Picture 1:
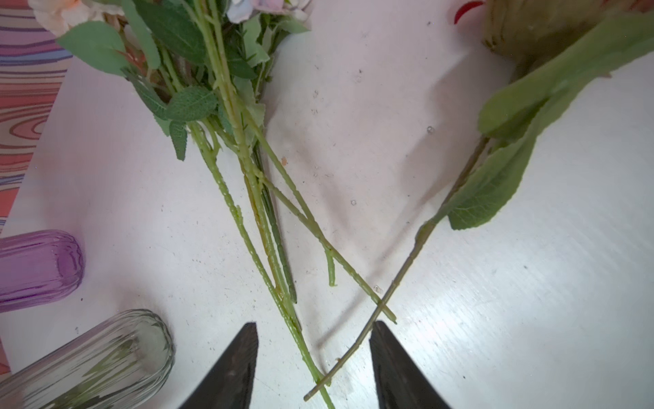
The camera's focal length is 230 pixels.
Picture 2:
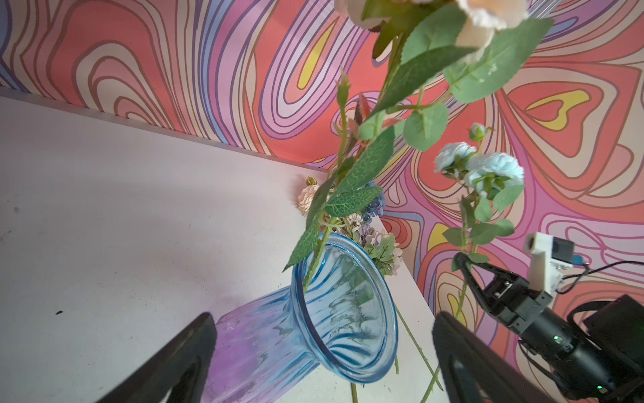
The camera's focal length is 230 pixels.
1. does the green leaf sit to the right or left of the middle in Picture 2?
right
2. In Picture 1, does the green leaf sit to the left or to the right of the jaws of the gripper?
left
